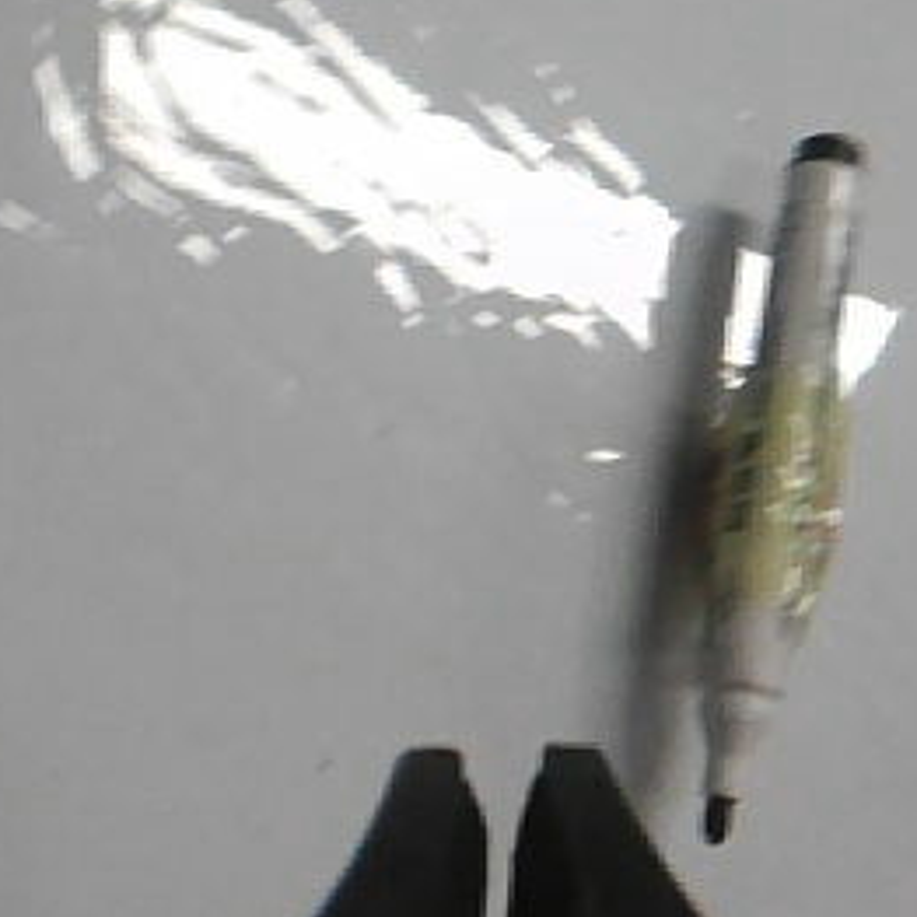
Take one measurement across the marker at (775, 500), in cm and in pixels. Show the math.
True span ≈ 11.7 cm
Edge pixels: (751, 754), (810, 137)
Span in pixels = √((810 − 751)² + (754 − 137)²) = 620 px
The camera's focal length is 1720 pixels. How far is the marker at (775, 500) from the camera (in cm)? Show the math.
Depth = focal length × true span / span in pixels = 1720 × 11.7 / 620 = 32.5 cm
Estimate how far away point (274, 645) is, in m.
0.271
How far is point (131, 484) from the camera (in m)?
0.266
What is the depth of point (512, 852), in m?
0.102
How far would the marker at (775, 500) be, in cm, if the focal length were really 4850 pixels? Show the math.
Depth = focal length × true span / span in pixels = 4850 × 11.7 / 620 = 91.5 cm
